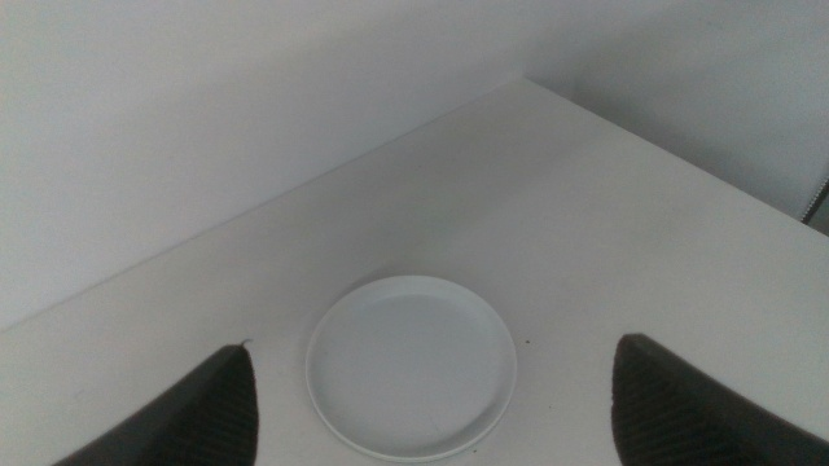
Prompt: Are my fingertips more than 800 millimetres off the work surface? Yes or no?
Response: no

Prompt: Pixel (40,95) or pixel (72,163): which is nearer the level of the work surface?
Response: pixel (72,163)

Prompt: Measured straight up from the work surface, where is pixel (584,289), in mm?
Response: about 0 millimetres

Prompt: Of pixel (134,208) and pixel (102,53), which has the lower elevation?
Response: pixel (134,208)

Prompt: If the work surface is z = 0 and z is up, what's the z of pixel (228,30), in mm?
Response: about 214 millimetres

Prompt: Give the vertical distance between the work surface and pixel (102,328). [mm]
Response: about 0 millimetres

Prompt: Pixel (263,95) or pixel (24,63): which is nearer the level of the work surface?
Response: pixel (263,95)

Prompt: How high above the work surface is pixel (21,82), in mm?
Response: about 231 millimetres

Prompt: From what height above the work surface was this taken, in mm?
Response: about 479 millimetres

